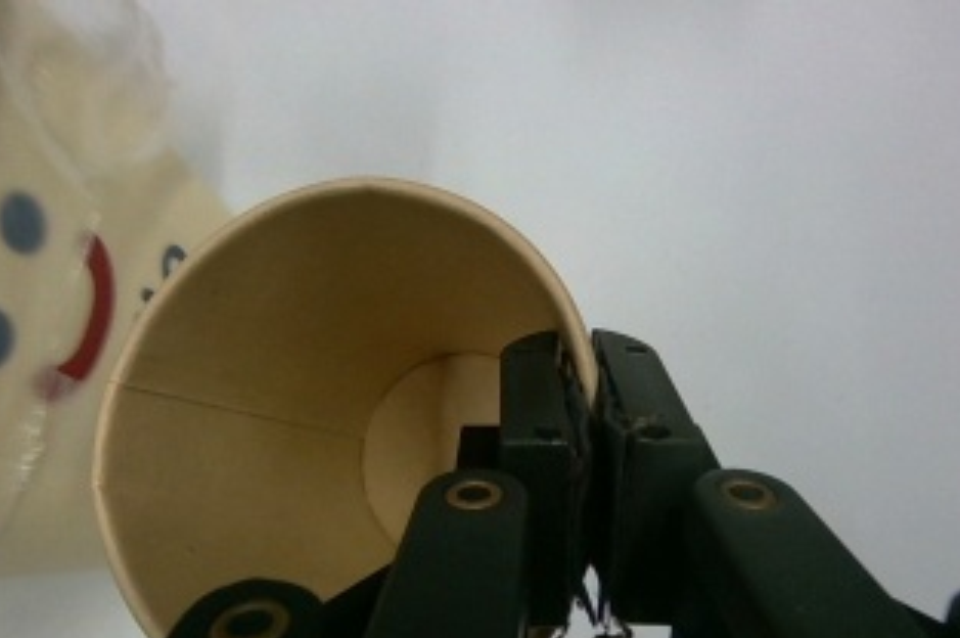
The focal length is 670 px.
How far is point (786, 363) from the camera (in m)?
0.230
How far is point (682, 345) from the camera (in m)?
0.236
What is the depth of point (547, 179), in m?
0.259
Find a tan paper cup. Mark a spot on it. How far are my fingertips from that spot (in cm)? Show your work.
Where the fingertips would meet: pixel (565, 412), depth ≈ 11.4 cm
Tan paper cup: pixel (308, 372), depth ≈ 16.4 cm
Forward = object depth − fingertip depth = 16.4 − 11.4 = 5.0 cm
Right of the fingertips ≈ -5.9 cm
Down from the fingertips ≈ -0.7 cm
Straight-line distance = √(forward² + right² + down²) = √(5.0² + (-5.9)² + (-0.7)²) = 7.8 cm
